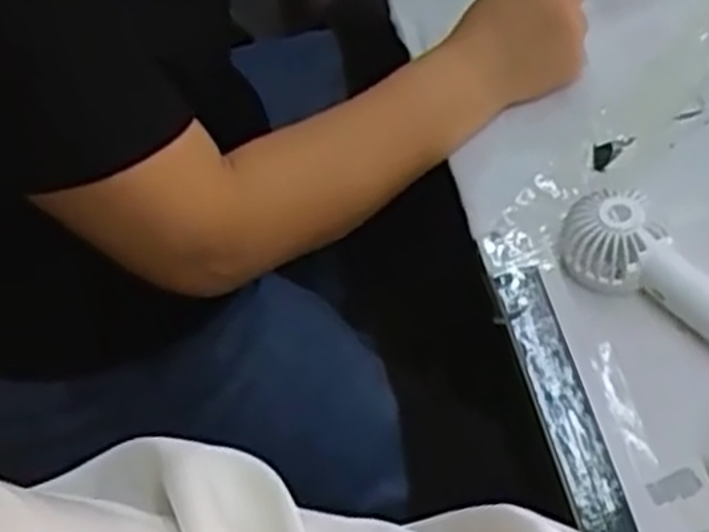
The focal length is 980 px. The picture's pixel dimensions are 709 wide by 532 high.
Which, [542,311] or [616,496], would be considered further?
[542,311]

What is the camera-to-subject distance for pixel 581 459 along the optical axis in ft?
1.463

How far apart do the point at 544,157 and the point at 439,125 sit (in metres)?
0.064

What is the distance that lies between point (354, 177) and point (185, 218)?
0.090m

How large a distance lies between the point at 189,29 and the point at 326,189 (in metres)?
0.109

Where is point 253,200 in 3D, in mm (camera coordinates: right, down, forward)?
(-51, -33, 507)

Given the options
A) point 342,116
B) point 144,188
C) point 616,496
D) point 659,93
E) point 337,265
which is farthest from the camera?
point 337,265

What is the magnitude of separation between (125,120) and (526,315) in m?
0.257

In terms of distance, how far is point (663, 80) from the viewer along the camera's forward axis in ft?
1.977

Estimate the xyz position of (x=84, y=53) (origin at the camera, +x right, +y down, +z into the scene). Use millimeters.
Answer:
(-139, -110, 530)

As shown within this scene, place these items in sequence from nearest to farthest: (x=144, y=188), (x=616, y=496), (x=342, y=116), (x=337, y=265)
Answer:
(x=616, y=496) → (x=144, y=188) → (x=342, y=116) → (x=337, y=265)

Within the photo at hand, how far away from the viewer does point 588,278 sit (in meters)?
0.497

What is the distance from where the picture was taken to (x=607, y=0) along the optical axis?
63.9 centimetres

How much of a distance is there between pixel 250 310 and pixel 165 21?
280mm

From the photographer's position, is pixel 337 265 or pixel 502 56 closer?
pixel 502 56

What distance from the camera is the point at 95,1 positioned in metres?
0.493

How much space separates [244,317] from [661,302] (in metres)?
0.348

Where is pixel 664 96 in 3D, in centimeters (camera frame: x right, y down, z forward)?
(19.1, -10.5, 59.3)

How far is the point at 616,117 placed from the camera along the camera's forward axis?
0.580 m

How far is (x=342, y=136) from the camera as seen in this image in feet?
1.710

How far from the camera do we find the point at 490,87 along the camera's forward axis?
0.587 m

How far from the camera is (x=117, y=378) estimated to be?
0.706 metres
